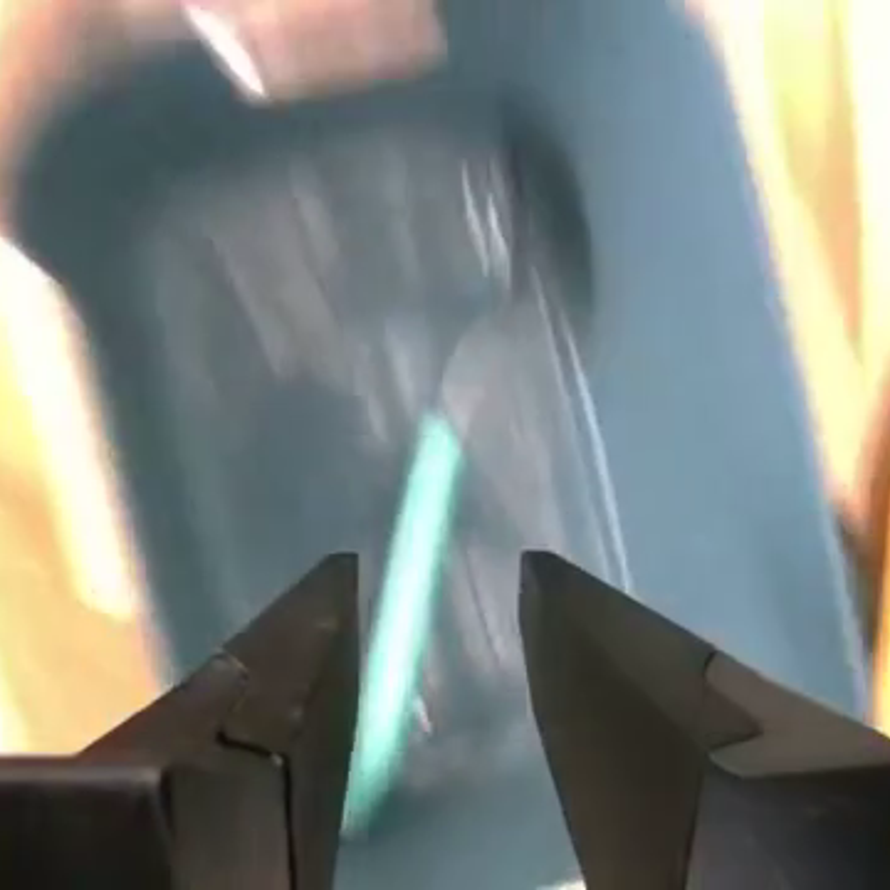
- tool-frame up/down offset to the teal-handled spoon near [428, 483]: down: 0.03 meters
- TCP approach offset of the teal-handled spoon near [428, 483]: 0.11 meters
